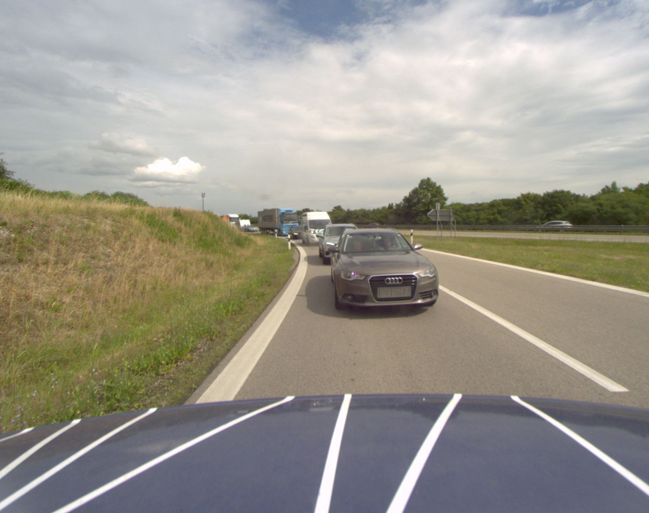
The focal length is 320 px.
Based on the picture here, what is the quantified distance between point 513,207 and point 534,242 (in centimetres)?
4004

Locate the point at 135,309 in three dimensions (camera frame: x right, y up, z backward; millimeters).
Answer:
(-4421, -1218, -8203)

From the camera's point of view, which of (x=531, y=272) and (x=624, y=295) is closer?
(x=624, y=295)

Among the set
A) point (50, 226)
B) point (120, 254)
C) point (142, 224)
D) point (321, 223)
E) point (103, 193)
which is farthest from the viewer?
point (103, 193)

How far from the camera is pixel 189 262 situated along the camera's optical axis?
13.6 meters

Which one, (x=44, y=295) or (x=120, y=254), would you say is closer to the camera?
(x=44, y=295)

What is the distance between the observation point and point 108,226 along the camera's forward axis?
478 inches

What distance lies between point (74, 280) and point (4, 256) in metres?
1.29

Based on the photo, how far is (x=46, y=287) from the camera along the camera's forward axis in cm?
732

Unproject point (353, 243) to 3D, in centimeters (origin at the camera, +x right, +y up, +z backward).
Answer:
(66, 30, -699)

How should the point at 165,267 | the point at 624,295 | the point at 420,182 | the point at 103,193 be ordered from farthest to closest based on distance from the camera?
the point at 420,182 > the point at 103,193 > the point at 165,267 > the point at 624,295

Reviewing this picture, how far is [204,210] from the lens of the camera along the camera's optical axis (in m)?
31.0

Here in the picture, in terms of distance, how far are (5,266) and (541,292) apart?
11.4m

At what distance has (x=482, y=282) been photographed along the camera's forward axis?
8700mm

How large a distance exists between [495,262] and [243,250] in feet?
49.5

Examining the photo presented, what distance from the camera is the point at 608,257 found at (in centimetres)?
1536

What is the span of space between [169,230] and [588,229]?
124 ft

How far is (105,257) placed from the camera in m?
9.83

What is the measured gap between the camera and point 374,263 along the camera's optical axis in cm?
608

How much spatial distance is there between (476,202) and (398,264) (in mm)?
70690

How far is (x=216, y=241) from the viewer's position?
1868 cm

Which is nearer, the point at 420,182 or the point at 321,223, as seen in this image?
the point at 321,223

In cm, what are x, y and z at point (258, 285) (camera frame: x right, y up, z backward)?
(-178, -77, -927)
